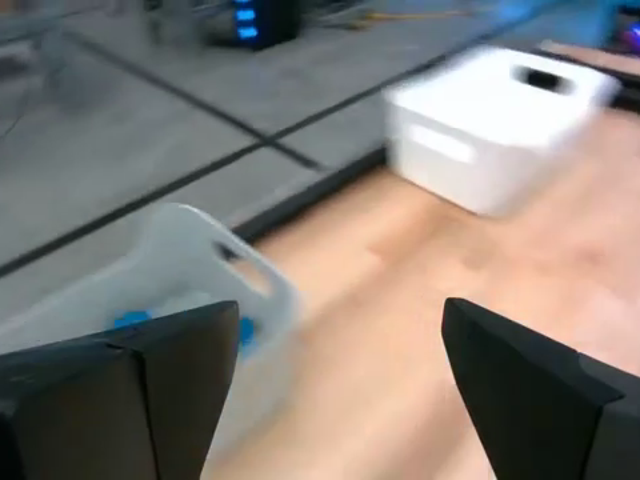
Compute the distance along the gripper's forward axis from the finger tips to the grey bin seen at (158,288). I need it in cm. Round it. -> 19 cm
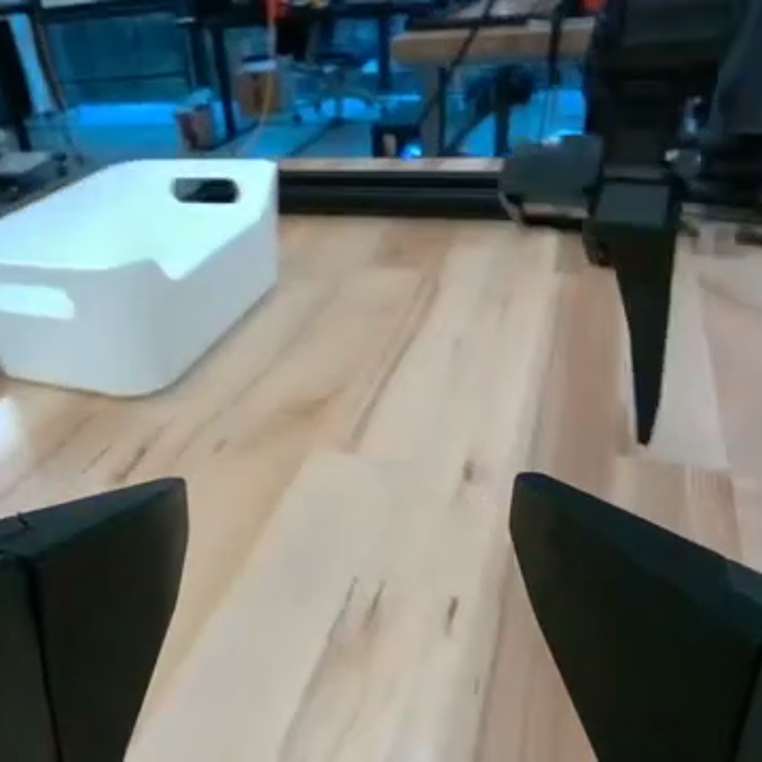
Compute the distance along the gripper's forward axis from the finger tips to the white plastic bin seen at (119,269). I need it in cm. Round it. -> 24 cm
